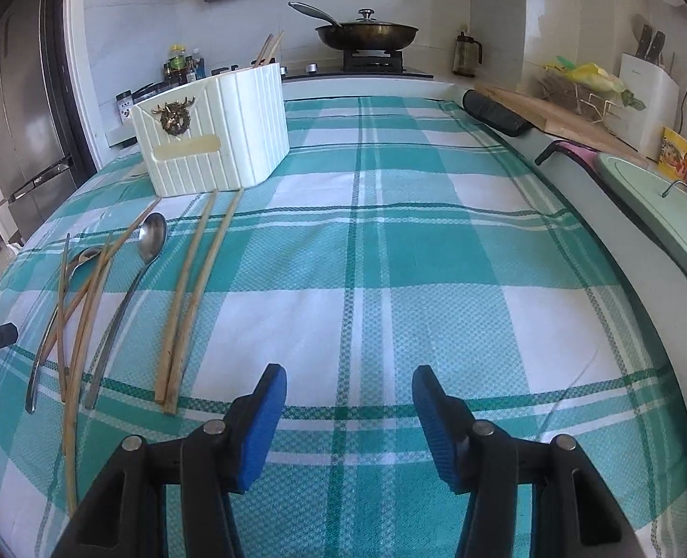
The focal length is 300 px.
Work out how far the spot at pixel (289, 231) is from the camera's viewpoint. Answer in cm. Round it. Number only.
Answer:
23
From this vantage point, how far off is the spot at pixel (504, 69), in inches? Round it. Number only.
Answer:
25
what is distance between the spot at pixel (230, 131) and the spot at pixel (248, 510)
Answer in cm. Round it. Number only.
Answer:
29
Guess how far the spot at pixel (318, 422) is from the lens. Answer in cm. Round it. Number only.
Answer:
12
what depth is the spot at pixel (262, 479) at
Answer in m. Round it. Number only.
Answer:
0.10
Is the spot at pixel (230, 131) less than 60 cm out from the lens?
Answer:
yes
